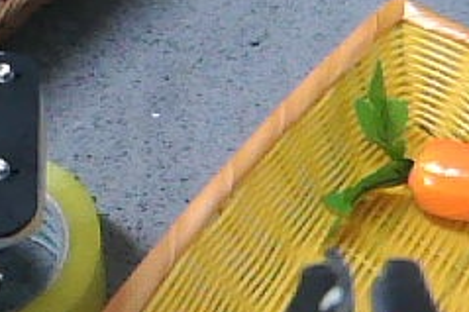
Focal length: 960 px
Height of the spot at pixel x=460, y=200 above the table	0.037 m
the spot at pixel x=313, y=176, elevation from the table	0.032 m
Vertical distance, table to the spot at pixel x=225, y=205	0.061 m
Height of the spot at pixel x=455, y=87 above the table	0.041 m
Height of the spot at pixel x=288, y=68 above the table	0.000 m
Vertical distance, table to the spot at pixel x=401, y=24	0.059 m
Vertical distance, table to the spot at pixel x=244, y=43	0.000 m
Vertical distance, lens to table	0.438 m
